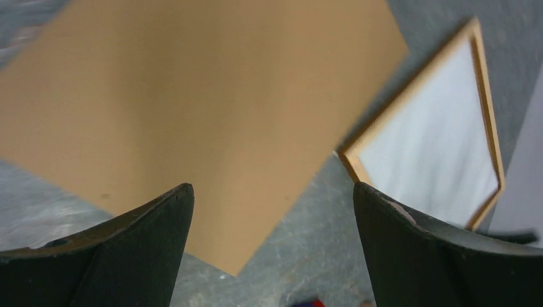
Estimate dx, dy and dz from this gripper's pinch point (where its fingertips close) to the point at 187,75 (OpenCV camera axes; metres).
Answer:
(-0.085, -0.096, 0.123)

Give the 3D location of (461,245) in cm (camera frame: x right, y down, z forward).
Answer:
(4.5, 2.2, 6.7)

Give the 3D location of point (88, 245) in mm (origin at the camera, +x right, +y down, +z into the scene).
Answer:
(-48, 23, 71)

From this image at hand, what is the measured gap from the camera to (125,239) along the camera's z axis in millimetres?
81

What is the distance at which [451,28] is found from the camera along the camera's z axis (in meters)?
0.45

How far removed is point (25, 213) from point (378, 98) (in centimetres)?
42.4

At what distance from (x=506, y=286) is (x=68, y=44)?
29.6 centimetres

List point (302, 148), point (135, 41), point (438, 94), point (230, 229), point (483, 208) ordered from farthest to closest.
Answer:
1. point (483, 208)
2. point (438, 94)
3. point (302, 148)
4. point (230, 229)
5. point (135, 41)

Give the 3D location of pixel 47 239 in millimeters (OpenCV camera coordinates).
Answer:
(-207, 77, 248)

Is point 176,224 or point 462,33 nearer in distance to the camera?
point 176,224

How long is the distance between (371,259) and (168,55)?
244 mm

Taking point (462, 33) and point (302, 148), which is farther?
point (462, 33)

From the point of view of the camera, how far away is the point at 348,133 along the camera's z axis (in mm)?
392

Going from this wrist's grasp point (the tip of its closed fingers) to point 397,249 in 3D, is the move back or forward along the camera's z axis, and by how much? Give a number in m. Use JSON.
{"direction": "back", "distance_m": 0.054}

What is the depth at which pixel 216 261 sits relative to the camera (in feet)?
1.11

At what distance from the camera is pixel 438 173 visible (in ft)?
1.74

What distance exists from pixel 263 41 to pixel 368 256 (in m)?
0.25

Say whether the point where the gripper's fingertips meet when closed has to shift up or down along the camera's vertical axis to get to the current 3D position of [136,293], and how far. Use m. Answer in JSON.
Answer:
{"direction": "down", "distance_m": 0.026}

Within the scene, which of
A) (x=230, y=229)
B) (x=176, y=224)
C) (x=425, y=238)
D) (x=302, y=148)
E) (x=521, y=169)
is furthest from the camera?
(x=521, y=169)

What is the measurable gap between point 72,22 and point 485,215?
2.670 ft

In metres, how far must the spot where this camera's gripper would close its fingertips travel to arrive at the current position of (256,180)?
0.19

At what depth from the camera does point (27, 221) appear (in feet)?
0.78

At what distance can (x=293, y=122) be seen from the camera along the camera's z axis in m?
0.34

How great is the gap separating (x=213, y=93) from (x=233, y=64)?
3.7cm

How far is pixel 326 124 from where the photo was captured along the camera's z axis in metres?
0.37

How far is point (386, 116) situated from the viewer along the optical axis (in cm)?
40.2

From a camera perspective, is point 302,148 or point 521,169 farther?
point 521,169
